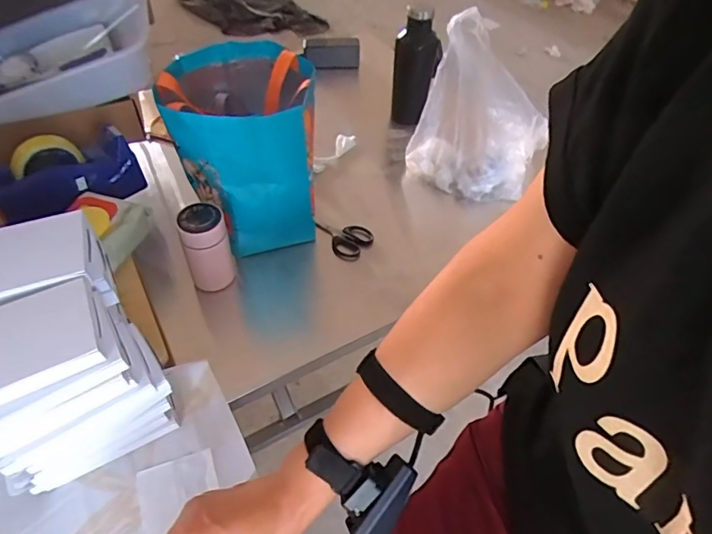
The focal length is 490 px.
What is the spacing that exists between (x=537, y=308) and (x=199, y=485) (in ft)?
1.24

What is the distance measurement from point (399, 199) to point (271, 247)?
10.46 inches

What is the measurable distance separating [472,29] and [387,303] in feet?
1.59

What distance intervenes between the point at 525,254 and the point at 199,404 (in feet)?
1.30

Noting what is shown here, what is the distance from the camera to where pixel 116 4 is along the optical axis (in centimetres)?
94.7

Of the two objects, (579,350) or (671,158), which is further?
(579,350)

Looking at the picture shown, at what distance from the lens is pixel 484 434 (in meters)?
0.52

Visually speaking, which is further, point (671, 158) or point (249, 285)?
point (249, 285)

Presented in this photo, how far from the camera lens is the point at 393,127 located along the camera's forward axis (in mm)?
1049

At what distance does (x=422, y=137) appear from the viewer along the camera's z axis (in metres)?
0.91

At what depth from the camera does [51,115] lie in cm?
80.9

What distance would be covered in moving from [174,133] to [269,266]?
0.25 m

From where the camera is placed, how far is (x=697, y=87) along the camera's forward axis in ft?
0.72

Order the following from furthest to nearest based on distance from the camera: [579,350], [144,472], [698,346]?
1. [144,472]
2. [579,350]
3. [698,346]

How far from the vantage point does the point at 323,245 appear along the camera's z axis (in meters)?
0.80

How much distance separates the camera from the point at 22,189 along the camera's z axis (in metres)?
0.67

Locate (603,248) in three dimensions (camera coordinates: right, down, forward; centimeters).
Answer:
(13.2, -1.0, 27.4)

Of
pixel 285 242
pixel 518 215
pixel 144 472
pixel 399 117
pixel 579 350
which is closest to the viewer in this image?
pixel 579 350

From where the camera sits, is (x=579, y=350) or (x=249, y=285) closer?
(x=579, y=350)

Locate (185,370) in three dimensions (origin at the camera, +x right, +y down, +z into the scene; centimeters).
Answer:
(-20.5, 12.4, 57.8)

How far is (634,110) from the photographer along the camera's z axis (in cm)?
24.6

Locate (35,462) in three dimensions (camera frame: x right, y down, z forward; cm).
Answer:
(-28.7, 17.5, 42.1)

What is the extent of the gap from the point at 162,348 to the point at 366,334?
0.901ft
